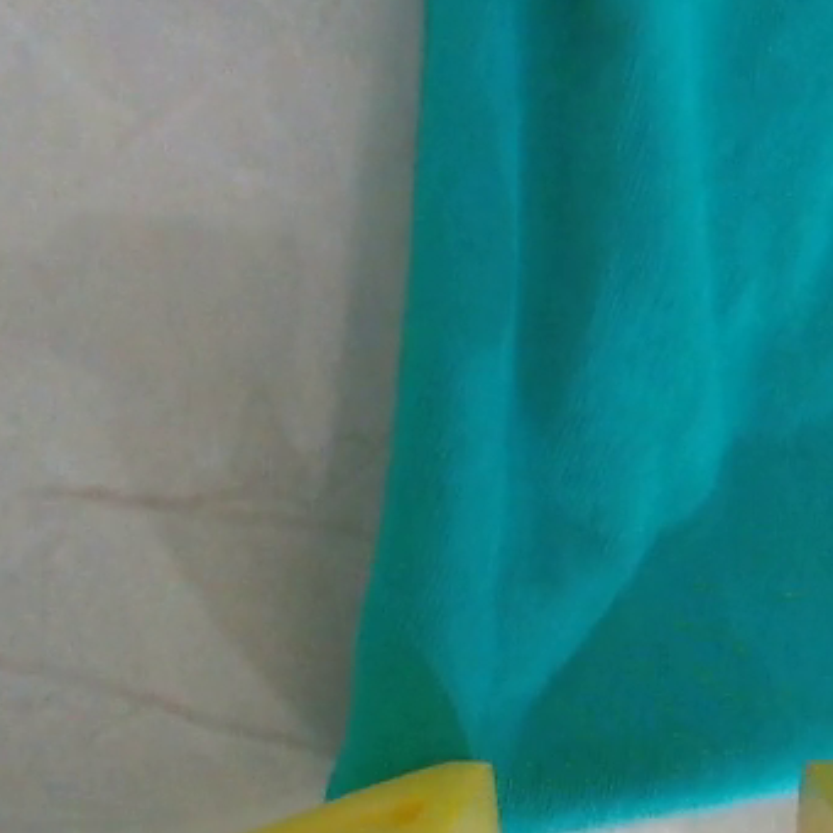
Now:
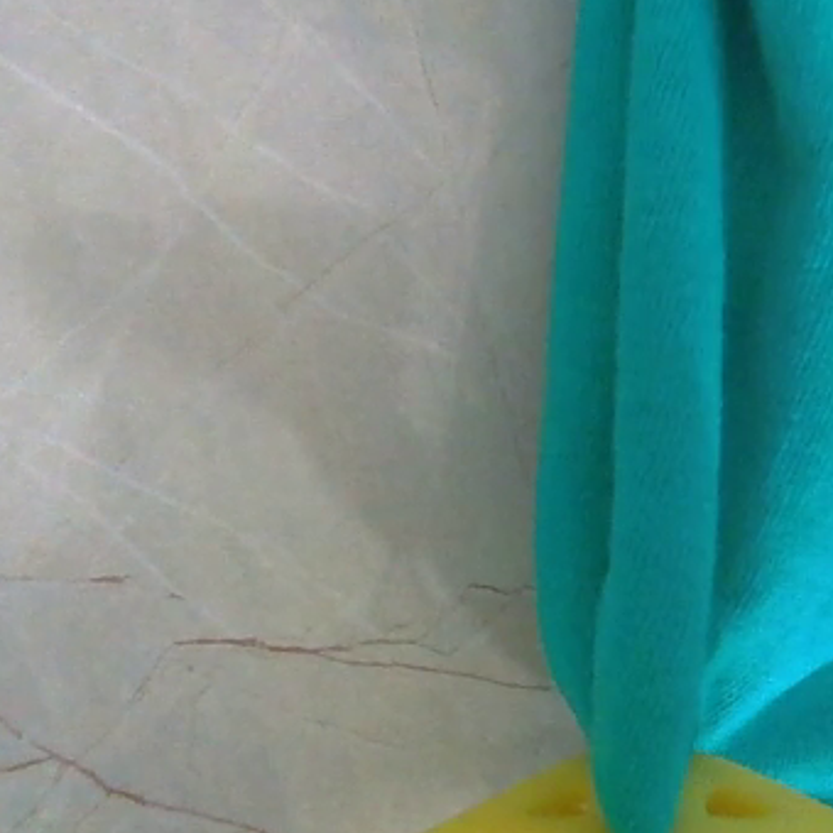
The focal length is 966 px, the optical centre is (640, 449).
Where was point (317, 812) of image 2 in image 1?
[185, 670]
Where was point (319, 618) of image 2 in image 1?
[177, 468]
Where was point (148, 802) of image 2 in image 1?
[0, 661]
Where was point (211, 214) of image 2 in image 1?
[40, 43]
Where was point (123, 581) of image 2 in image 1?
out of view
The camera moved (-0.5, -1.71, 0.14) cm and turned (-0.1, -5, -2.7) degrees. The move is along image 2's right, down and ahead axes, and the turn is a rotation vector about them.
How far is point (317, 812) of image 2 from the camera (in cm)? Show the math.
In image 1: (185, 670)
Lens distortion: small
Without the rotation = (185, 670) rotated by (0.1, 5, 2.7) degrees = (275, 641)
Parallax in y = 641 - 812 = -171 px
Pixels from centre = 641 - 449 = 192 px
Depth = (focal length × move down - pixels from centre × move ahead) / parallax = (966 × (-1.71) - 192 × 0.14) / (-171) = (-1651.86 - 26.88) / (-171) = -1678.74 / (-171) = 9.8 cm
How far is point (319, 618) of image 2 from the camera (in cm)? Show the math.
In image 1: (177, 468)
Lens distortion: small
Without the rotation = (177, 468) rotated by (0.1, 5, 2.7) degrees = (276, 447)
Parallax in y = 447 - 618 = -171 px
Pixels from centre = 447 - 449 = -2 px
Depth = (focal length × move down - pixels from centre × move ahead) / parallax = (966 × (-1.71) - (-2) × 0.14) / (-171) = (-1651.86 - (-0.28)) / (-171) = -1651.58 / (-171) = 9.7 cm
